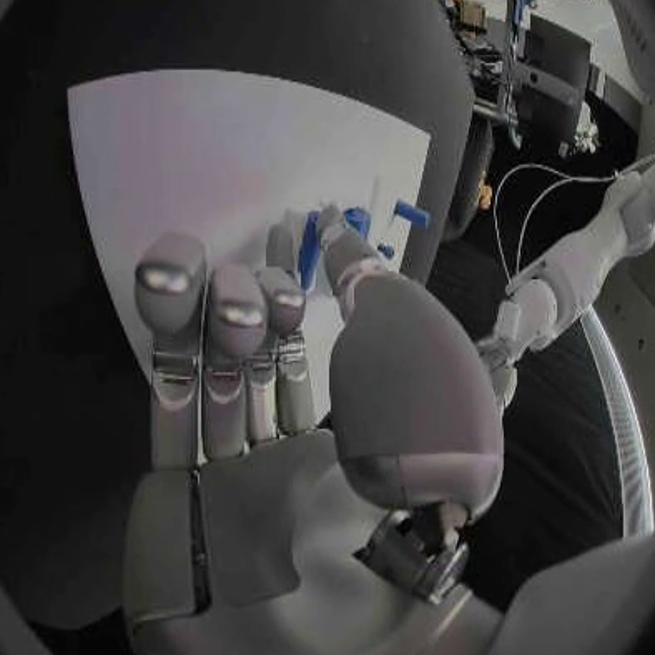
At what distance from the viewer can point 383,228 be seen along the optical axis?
25.0 centimetres

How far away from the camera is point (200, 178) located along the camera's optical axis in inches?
3.41

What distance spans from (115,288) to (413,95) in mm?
312

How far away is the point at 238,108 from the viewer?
8.3cm

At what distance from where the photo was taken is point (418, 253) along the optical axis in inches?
18.55

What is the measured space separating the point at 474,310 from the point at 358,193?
180.0cm

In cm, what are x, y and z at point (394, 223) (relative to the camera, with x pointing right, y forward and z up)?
(9.1, 27.4, 10.9)

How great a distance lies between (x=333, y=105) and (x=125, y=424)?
228 millimetres

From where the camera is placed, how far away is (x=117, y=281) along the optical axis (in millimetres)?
74

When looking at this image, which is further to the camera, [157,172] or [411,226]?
[411,226]

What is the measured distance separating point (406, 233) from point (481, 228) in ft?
9.15

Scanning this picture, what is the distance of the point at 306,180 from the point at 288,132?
31 millimetres

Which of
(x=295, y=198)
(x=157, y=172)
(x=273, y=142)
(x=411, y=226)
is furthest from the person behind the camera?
(x=411, y=226)

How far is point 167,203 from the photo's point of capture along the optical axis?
79 mm

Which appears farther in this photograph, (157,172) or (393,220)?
(393,220)

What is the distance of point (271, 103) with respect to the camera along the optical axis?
0.09m

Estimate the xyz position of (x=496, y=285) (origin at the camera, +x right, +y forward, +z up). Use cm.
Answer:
(175.4, 192.3, 31.2)

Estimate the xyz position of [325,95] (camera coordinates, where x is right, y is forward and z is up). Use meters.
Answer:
(0.000, 0.116, 0.123)

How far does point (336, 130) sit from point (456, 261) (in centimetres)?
227.8

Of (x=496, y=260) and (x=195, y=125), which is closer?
(x=195, y=125)

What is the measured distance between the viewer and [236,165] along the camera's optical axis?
98 mm

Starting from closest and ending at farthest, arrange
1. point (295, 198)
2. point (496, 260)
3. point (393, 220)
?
point (295, 198), point (393, 220), point (496, 260)

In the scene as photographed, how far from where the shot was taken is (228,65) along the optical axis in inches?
2.69
